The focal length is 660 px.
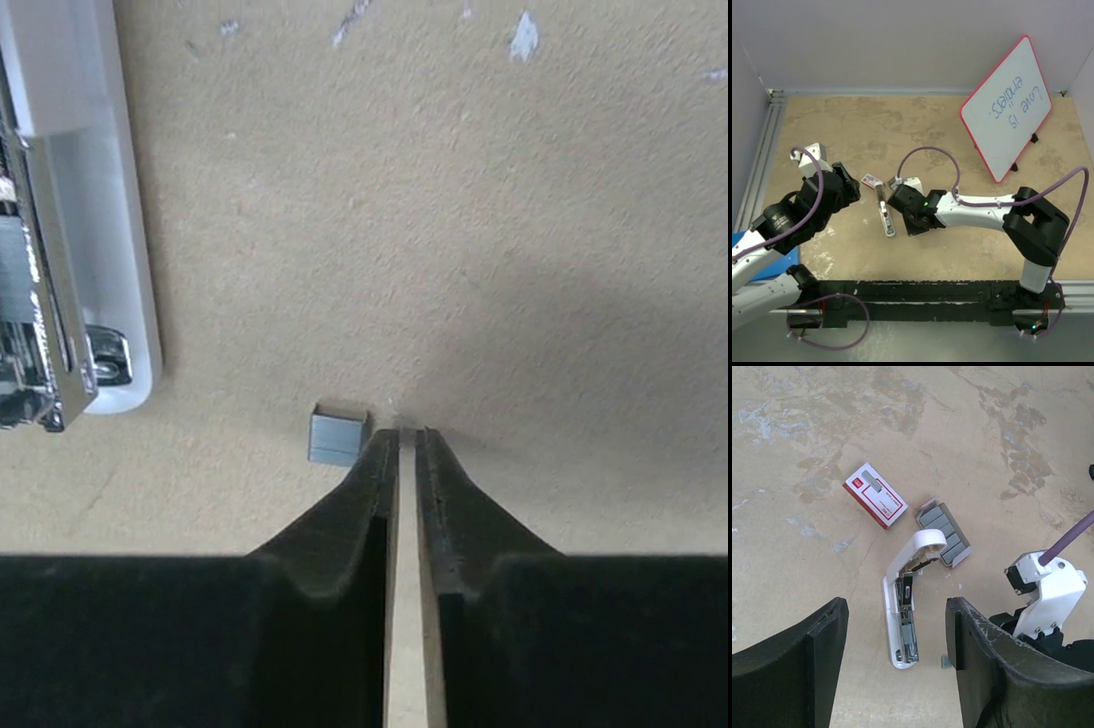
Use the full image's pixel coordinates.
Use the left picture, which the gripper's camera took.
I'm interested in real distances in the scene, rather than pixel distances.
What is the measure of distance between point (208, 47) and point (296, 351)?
63 mm

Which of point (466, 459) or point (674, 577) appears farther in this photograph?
point (466, 459)

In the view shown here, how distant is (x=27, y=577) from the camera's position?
0.115 feet

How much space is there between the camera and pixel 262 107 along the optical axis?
0.419 feet

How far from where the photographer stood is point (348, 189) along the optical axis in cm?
13.3

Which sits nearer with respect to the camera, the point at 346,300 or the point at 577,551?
the point at 346,300

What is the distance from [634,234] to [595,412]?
0.042 m

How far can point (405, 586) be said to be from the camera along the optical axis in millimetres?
179

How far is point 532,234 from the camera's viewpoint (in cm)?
13.1

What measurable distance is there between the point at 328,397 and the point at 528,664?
0.124 metres

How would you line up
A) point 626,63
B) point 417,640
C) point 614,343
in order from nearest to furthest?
point 626,63 < point 614,343 < point 417,640

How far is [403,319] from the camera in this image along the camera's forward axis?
0.143 m

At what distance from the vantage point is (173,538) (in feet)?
0.593

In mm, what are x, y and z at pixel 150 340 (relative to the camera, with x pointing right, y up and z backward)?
(-46, 5, -146)

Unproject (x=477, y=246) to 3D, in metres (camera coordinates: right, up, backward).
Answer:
(0.023, 0.024, -0.134)

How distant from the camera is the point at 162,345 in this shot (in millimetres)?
154

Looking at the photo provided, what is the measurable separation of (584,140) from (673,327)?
4.4 centimetres
